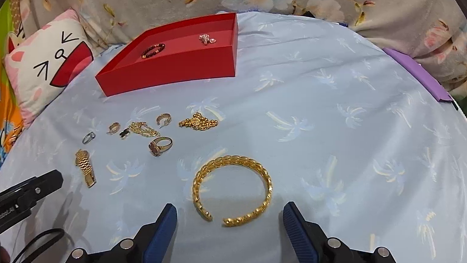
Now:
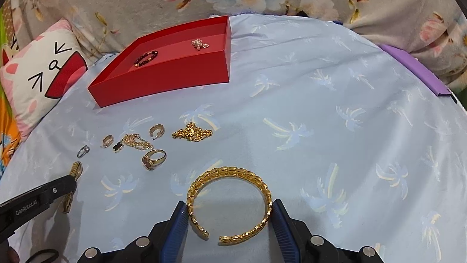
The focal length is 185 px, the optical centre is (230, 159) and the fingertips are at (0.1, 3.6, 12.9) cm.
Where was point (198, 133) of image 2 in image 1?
[203, 122]
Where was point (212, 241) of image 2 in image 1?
[216, 223]
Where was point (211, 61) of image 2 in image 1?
[218, 56]
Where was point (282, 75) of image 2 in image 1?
[287, 72]
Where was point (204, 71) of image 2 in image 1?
[211, 65]
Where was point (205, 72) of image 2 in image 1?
[212, 66]
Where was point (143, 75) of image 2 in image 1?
[150, 66]
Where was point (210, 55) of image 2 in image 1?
[217, 50]
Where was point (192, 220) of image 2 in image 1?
[197, 205]
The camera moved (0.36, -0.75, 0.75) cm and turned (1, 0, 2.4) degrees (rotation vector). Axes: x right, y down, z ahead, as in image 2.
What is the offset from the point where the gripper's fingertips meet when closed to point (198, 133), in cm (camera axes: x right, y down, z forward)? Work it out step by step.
Same point in image 1: (203, 122)
Lens distortion: small
With the camera's turn undone = (203, 122) rotated by (-1, 0, -2.4) degrees = (202, 127)
Disparity in y = 127 - 133 = -6 px, too small to triangulate
Depth ≈ 18.3 cm
Right of the camera ≈ -3.3 cm
Down from the camera ≈ -2.7 cm
From the fingertips = (right, down, depth) - fingertips = (-3.3, -2.7, 18.3) - (0.1, 3.6, 12.9) = (-3.4, -6.3, 5.4) cm
Would the fingertips close on that exact spot? no
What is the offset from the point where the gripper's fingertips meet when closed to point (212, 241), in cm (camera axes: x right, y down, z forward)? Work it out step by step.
Same point in image 1: (216, 223)
Lens distortion: too large to triangulate
Depth ≈ 11.6 cm
Right of the camera ≈ -1.2 cm
Down from the camera ≈ 5.5 cm
From the fingertips = (right, down, depth) - fingertips = (-1.2, 5.5, 11.6) - (0.1, 3.6, 12.9) = (-1.3, 1.9, -1.3) cm
Would the fingertips close on that exact spot? maybe
